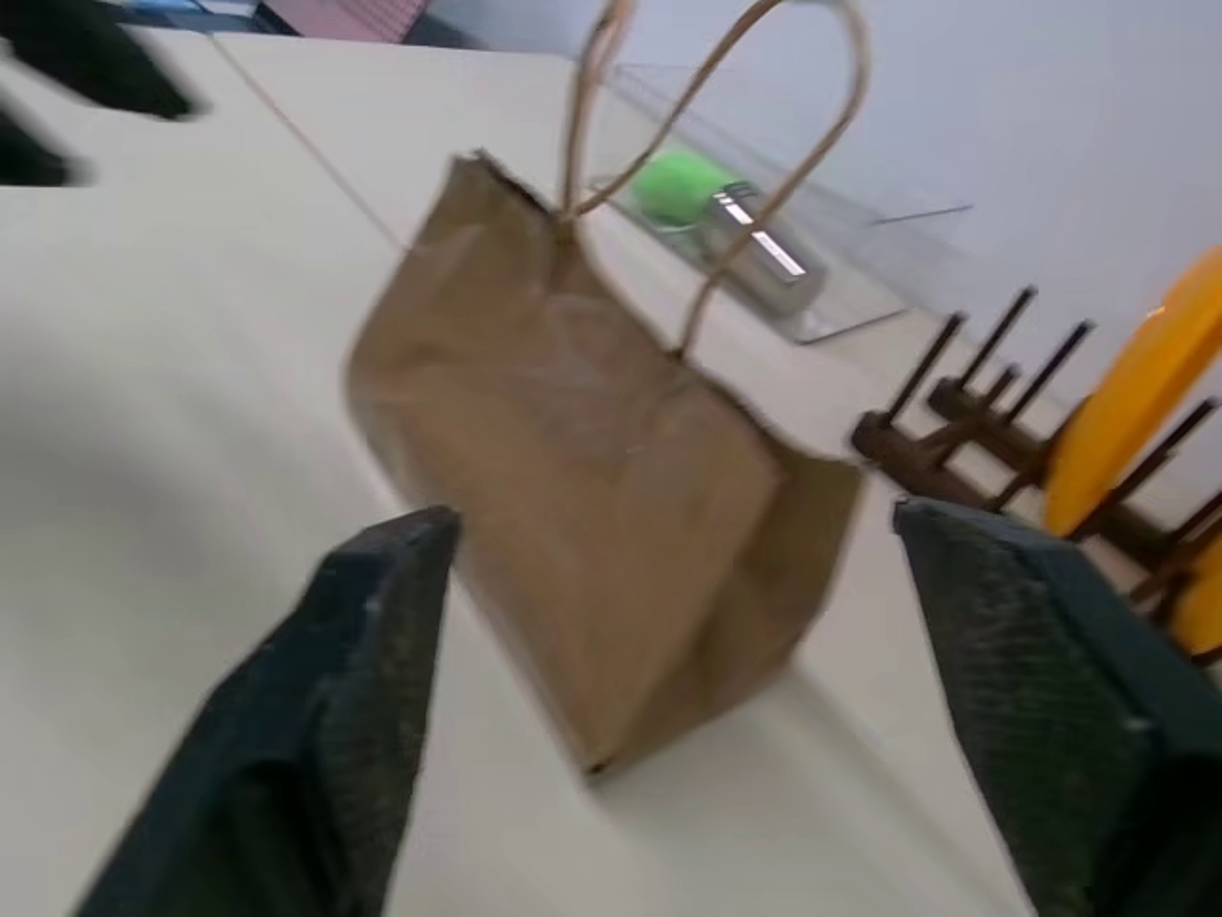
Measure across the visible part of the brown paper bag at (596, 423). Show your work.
Physical size ≈ 21.2 cm
Edges: (465, 160), (735, 702)
Apparent size = √((735 - 465)² + (702 - 160)²) = 606 px
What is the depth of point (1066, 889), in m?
0.067
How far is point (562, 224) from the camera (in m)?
0.247
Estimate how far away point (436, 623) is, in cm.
8.9
